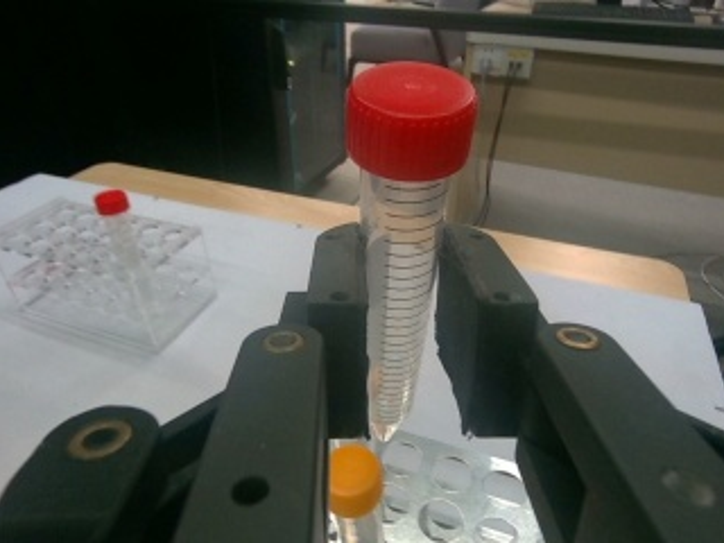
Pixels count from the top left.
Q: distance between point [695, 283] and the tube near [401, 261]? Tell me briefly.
Taking depth into account, point [695, 283] and the tube near [401, 261] are 6.2 ft apart.
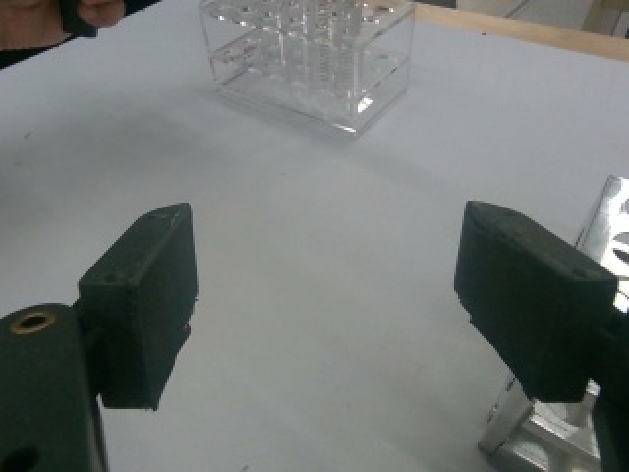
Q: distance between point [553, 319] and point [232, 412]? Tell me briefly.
Taking depth into account, point [553, 319] and point [232, 412] are 0.5 ft apart.
